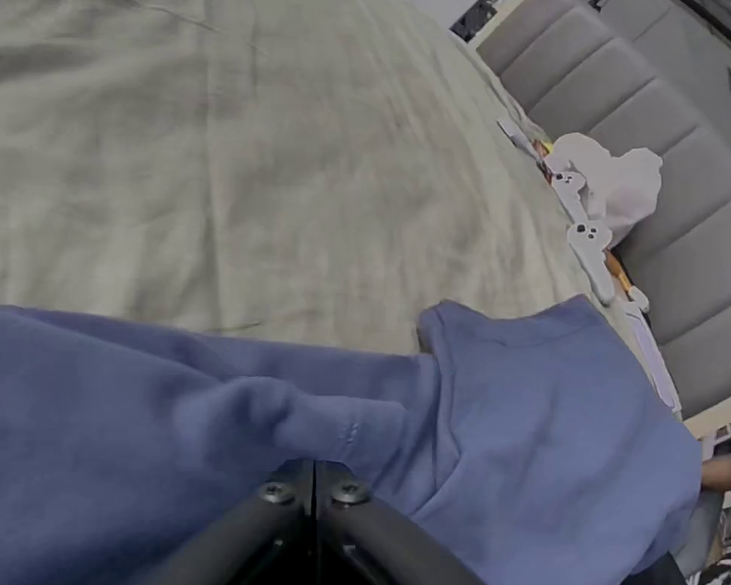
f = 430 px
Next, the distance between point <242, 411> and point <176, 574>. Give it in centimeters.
5.7 centimeters
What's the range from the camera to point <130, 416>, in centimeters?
9.4 centimeters
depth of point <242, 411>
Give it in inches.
4.4 inches
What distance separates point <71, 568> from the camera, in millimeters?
67 millimeters
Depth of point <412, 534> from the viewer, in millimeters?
74 millimeters
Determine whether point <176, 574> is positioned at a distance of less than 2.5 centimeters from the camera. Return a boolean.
false
